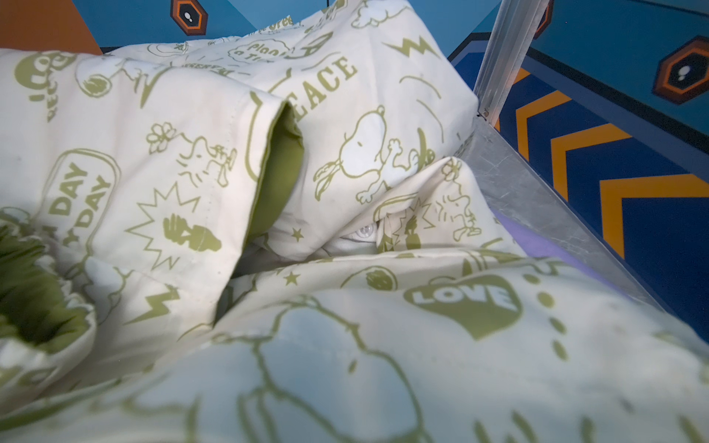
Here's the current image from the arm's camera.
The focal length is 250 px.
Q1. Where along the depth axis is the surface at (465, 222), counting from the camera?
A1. Maybe 122 mm.

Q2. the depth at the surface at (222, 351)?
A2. Looks like 59 mm.

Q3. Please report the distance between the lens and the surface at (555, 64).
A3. About 323 mm from the camera.

